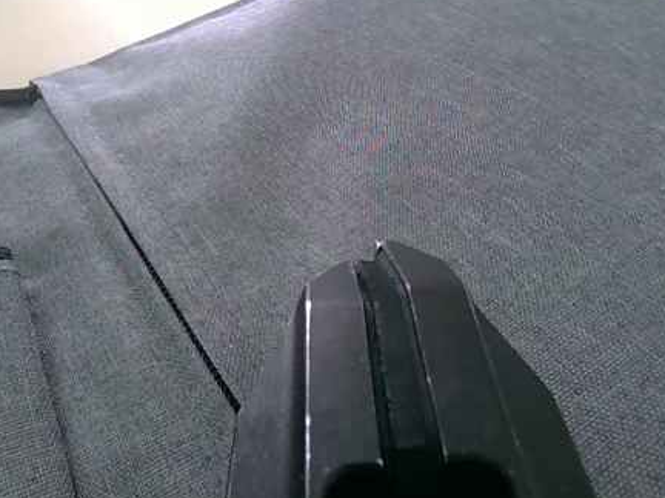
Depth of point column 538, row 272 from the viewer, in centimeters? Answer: 11.3 centimeters
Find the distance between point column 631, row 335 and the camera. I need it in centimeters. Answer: 10.0 centimeters
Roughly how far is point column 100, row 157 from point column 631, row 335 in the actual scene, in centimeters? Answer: 13.3 centimeters
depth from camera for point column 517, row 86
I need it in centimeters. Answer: 15.8 centimeters
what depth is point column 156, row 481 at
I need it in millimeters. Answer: 100 millimeters
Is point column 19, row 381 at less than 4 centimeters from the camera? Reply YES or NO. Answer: NO
